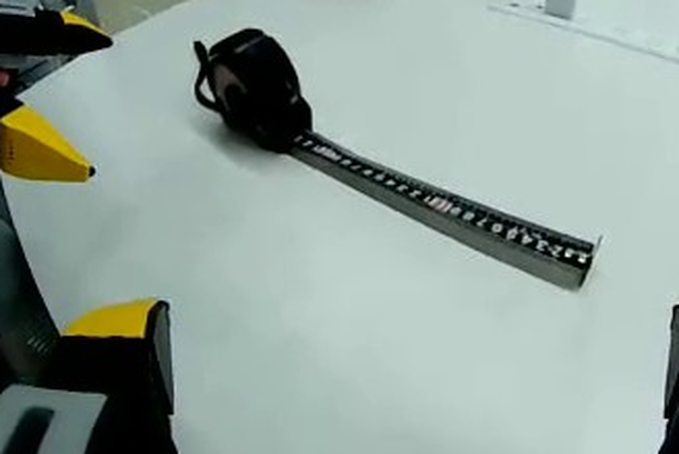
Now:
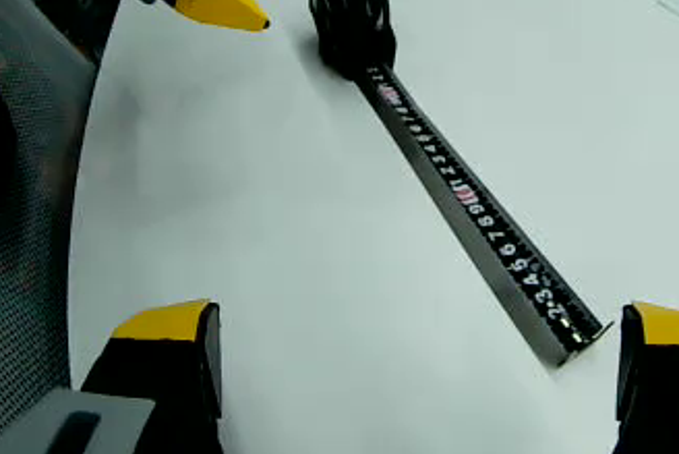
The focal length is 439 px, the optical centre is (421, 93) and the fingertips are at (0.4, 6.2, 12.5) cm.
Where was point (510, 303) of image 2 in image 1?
[521, 263]
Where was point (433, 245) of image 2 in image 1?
[431, 251]
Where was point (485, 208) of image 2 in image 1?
[461, 207]
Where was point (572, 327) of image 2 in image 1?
[574, 255]
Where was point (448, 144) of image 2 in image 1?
[401, 174]
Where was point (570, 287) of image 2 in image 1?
[555, 230]
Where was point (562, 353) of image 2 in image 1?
[579, 275]
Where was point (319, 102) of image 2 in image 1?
[257, 180]
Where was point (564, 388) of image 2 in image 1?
[588, 297]
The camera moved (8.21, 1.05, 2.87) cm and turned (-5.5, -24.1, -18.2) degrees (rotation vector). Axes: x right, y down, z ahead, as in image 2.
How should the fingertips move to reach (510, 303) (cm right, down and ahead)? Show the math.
Same point in image 1: (521, 263)
Lens distortion: noticeable, but triangulation still works here
Without the rotation = (521, 263) rotated by (5.5, 24.1, 18.2) degrees = (671, 299)
Parallax in x = 671 - 510 = 161 px
Pixels from centre = 671 - 421 = 250 px
Depth = (focal length * move right - pixels from centre * move ahead) / parallax = (439 * 8.21 - 250 * 2.87) / 161 = (3604.19 - 717.5) / 161 = 2886.69 / 161 = 17.9 cm
Right of the camera ≈ 4.0 cm
Down from the camera ≈ 9.4 cm
Offset = (right, down, depth) - fingertips = (4.0, 9.4, 17.9) - (0.4, 6.2, 12.5) = (3.6, 3.2, 5.4) cm
Would the fingertips close on that exact spot? no
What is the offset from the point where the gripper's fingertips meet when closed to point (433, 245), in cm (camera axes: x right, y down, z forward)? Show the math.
Same point in image 1: (431, 251)
Lens distortion: small
Without the rotation = (431, 251) rotated by (5.5, 24.1, 18.2) degrees = (574, 241)
Parallax in x = 574 - 433 = 141 px
Pixels from centre = 574 - 421 = 153 px
Depth = (focal length * move right - pixels from centre * move ahead) / parallax = (439 * 8.21 - 153 * 2.87) / 141 = (3604.19 - 439.11) / 141 = 3165.08 / 141 = 22.4 cm
Right of the camera ≈ 0.7 cm
Down from the camera ≈ 8.1 cm
Offset = (right, down, depth) - fingertips = (0.7, 8.1, 22.4) - (0.4, 6.2, 12.5) = (0.3, 1.9, 9.9) cm
Would the fingertips close on that exact spot? no
